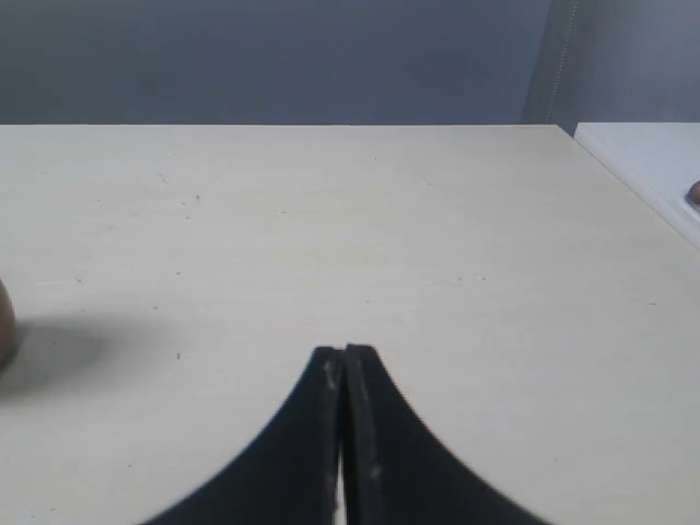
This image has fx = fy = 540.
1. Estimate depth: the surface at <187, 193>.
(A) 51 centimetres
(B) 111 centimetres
(A) 51 centimetres
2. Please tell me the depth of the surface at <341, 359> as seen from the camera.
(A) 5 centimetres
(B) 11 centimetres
(B) 11 centimetres
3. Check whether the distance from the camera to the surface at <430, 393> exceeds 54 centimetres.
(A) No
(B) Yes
(A) No
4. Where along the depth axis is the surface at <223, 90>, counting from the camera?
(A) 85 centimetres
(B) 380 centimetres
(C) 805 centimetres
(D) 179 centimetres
(A) 85 centimetres
